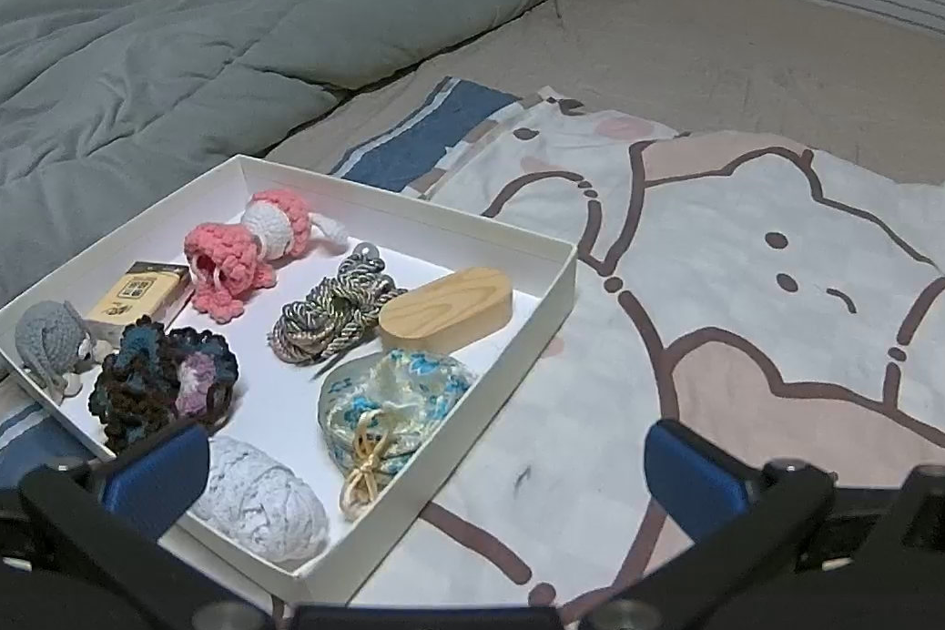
Q1. Placing cropped thumbnails of the wooden block located at (455, 309) and the pink doll side by side in their original left-to-right order, which would be at the right end, the pink doll or the wooden block located at (455, 309)?
A1. the wooden block

Q2. If you average the pixel positions of the wooden block located at (455, 309) and the grey toy, is the result to the right or left of the grey toy?
A2. right

Q3. Suppose I flip the picture like a mirror. Where does the grey toy land relative to the pink doll: right or left?
A3. right

